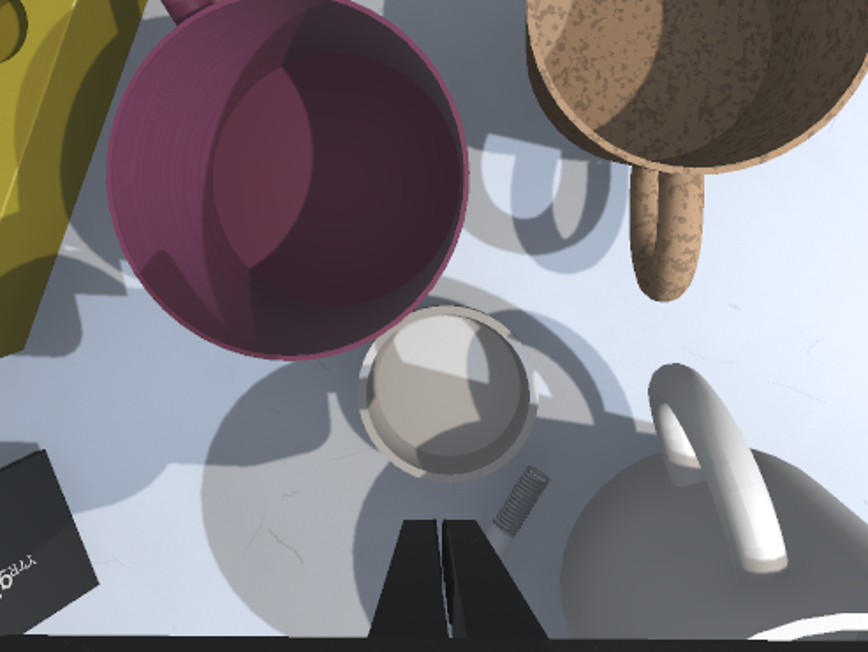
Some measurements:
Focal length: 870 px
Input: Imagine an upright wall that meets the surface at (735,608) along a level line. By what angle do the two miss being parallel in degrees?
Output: 0°
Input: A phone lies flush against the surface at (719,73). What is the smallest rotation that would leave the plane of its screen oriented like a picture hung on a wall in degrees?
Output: 90°
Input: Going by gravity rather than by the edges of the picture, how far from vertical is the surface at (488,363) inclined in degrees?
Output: 90°
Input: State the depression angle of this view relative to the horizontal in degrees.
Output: 81°
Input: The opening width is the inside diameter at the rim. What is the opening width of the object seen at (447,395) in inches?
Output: 1.8 in
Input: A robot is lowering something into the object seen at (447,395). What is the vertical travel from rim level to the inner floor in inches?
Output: 0.4 in
